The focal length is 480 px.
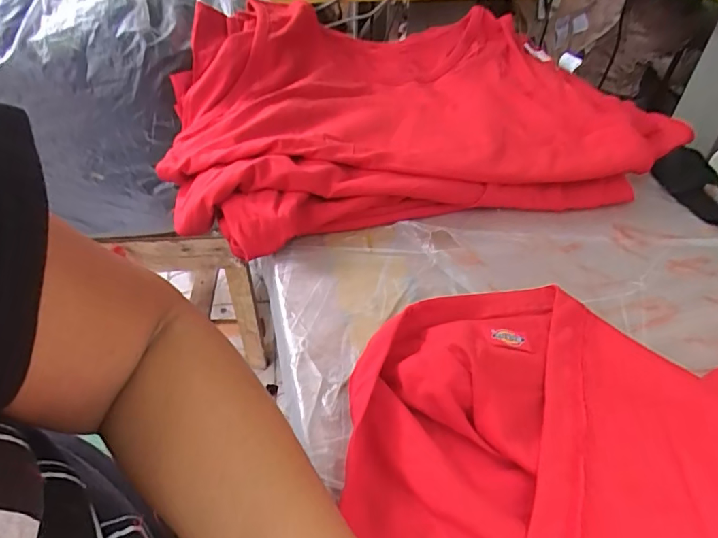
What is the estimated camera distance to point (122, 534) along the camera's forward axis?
0.899 ft

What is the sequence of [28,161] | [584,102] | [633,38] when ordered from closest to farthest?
[28,161]
[584,102]
[633,38]

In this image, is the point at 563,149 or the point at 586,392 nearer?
the point at 586,392

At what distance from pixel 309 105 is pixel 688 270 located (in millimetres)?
415

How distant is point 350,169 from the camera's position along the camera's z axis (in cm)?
47.1

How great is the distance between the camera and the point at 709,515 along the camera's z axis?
27.6 cm

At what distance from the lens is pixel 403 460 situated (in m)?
0.290

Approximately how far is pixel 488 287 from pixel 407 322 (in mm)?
93

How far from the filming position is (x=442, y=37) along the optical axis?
2.256 ft

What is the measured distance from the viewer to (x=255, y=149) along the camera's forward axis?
1.530 feet

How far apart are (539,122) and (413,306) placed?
0.294 metres

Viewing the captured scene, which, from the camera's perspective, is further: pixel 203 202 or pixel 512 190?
pixel 512 190

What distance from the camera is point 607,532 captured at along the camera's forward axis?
263 millimetres

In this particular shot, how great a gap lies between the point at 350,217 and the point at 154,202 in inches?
13.78

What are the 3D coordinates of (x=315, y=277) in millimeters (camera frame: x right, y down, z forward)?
(-38, 7, 423)

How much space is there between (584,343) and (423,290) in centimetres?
13.1

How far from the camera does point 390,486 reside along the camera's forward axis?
28.0cm

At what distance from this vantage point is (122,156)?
64.1cm

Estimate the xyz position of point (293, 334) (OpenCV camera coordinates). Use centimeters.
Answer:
(-5.1, 5.1, 37.7)

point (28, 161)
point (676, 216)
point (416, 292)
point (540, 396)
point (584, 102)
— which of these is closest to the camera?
point (28, 161)

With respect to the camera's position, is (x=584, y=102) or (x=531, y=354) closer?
(x=531, y=354)

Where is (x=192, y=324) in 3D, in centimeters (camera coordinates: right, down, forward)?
(-8.8, 3.0, 25.5)

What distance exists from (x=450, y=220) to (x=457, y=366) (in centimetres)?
21.7
